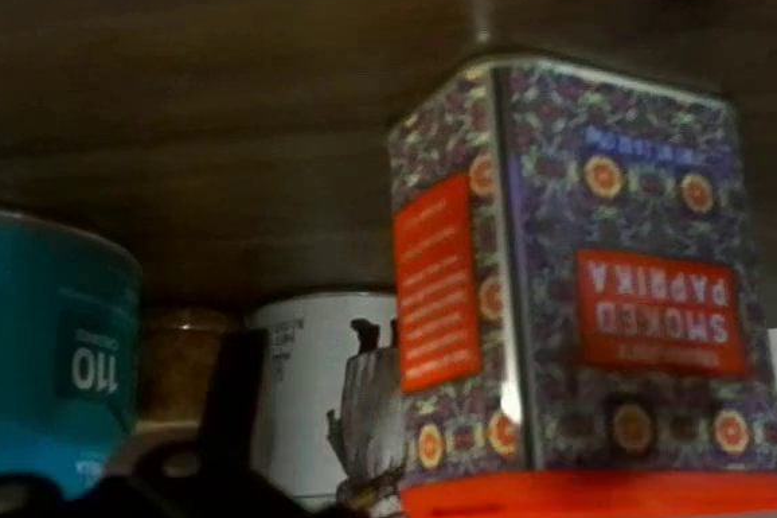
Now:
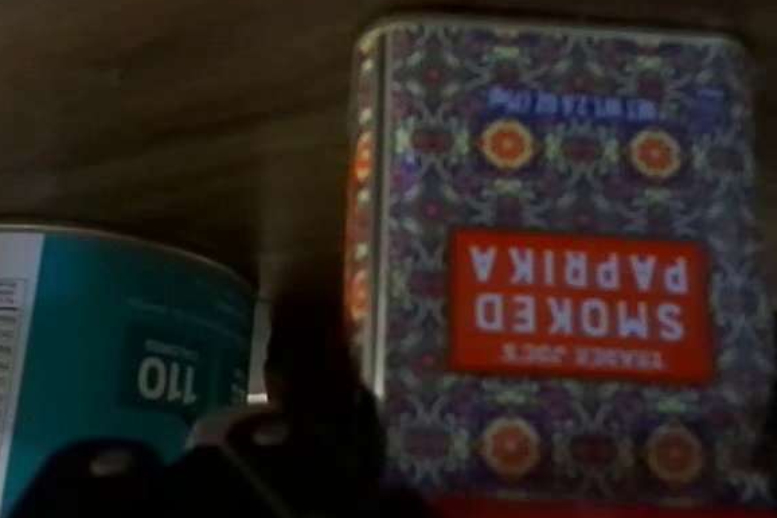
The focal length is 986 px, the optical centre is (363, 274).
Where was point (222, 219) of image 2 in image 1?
[154, 210]
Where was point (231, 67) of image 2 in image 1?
[292, 84]
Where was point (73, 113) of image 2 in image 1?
[97, 106]
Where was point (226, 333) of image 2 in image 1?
[131, 320]
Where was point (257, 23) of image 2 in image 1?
[352, 52]
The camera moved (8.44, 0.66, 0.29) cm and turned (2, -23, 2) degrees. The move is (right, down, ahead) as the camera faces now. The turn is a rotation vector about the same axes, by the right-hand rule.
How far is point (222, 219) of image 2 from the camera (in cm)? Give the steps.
In image 1: (154, 210)
Lens distortion: small
Corrected for the turn = (154, 210) rotated by (-2, 23, -2) degrees = (554, 245)
Parallax in x = 554 - 222 = 332 px
Pixels from centre = 554 - 363 = 191 px
Depth = (focal length * move right - pixels from centre * move ahead) / parallax = (986 * 8.44 - 191 * 0.29) / 332 = (8321.84 - 55.39) / 332 = 8266.45 / 332 = 24.9 cm
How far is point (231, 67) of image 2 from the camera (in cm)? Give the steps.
In image 1: (292, 84)
Lens distortion: small
Corrected for the turn = (292, 84) rotated by (-2, 23, -2) degrees = (693, 106)
Parallax in x = 693 - 231 = 462 px
Pixels from centre = 693 - 363 = 330 px
Depth = (focal length * move right - pixels from centre * move ahead) / parallax = (986 * 8.44 - 330 * 0.29) / 462 = (8321.84 - 95.7) / 462 = 8226.14 / 462 = 17.8 cm
